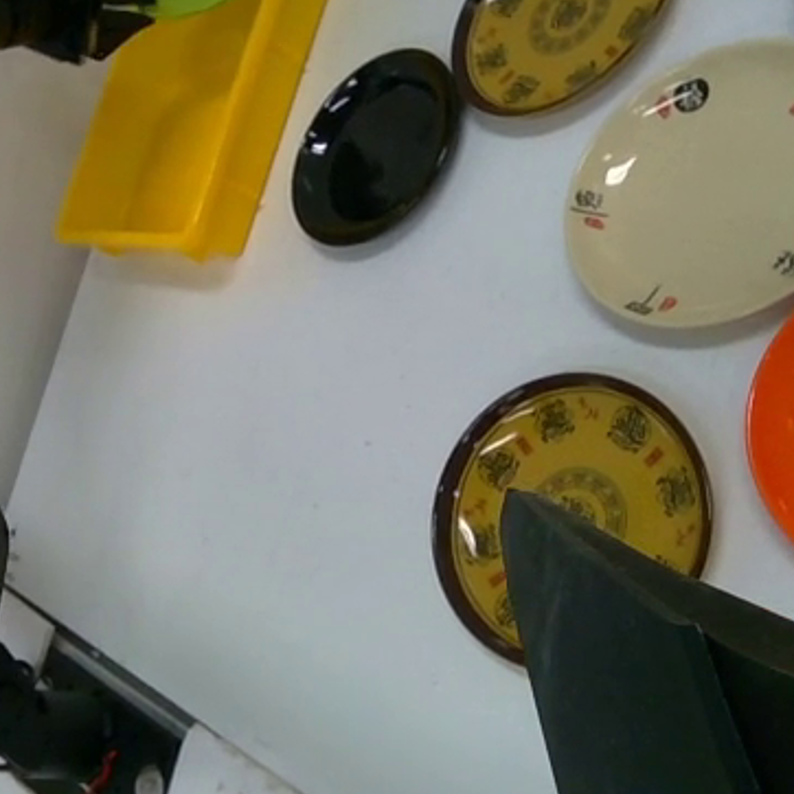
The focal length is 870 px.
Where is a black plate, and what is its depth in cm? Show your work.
Location: (378, 143)
Edges: (320, 240), (431, 55)
Apparent span = √((431 - 320)² + (240 - 55)²) = 216 px
Actual span ≈ 14.6 cm
Depth = focal length × actual span / apparent span = 870 × 14.6 / 216 = 58.8 cm
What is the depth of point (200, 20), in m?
0.86
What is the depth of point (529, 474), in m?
0.46
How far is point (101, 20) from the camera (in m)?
0.69
